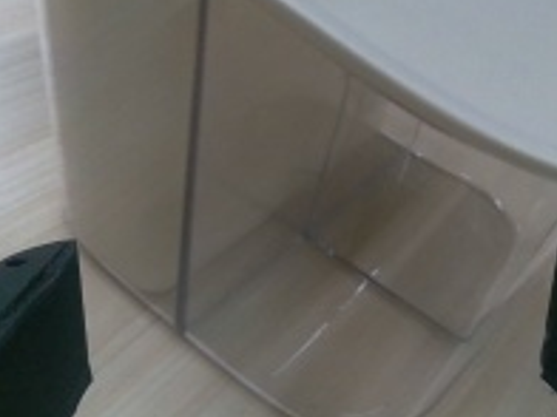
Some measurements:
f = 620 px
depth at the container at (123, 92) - 14.6 cm
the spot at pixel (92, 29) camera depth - 14.1 cm
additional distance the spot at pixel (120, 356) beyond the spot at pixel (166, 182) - 3.0 cm
